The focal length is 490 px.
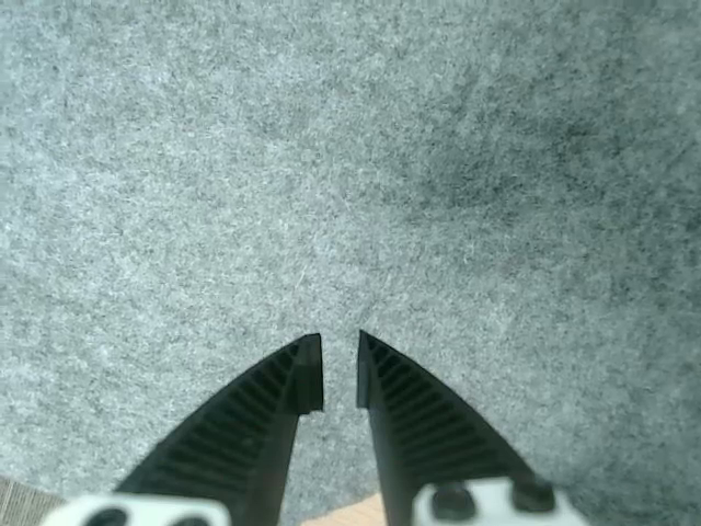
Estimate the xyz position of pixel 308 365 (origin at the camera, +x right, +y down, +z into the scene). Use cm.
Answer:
(-1.0, 2.4, 12.0)

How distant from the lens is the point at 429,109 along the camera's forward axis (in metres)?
0.181

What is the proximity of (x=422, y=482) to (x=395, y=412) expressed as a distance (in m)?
0.021

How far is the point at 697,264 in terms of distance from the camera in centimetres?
19.3

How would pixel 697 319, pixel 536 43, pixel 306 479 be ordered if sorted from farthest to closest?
pixel 306 479
pixel 697 319
pixel 536 43

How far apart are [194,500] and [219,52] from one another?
15.5 centimetres

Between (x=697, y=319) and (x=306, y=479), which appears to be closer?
(x=697, y=319)

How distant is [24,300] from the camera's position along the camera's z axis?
0.210m

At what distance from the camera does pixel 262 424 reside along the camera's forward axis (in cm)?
9.7

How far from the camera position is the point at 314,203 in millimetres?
193

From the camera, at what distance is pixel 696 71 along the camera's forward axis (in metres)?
0.174

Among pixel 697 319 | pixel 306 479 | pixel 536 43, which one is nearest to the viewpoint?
pixel 536 43

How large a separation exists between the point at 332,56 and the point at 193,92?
53mm

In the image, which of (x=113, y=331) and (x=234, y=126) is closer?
(x=234, y=126)

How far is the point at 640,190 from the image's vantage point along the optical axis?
0.187 metres

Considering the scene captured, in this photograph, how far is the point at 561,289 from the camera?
196mm

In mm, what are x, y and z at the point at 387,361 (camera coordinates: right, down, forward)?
(10, 24, 122)

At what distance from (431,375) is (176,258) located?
0.128m

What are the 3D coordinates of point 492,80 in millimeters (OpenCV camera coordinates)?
(52, -66, 178)

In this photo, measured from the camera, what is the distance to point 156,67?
18.2 cm

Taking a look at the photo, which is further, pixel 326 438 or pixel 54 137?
pixel 326 438

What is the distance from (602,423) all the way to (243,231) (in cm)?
16.9

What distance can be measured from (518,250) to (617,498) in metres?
0.120
